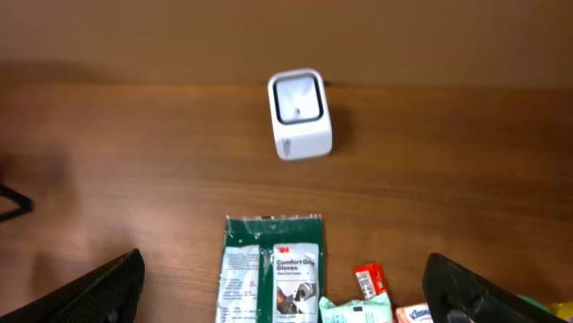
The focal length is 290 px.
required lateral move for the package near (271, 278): left
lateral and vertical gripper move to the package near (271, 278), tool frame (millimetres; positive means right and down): [-17, 225]
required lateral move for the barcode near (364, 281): right
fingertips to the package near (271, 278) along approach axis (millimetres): 208
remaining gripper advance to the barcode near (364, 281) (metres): 0.20
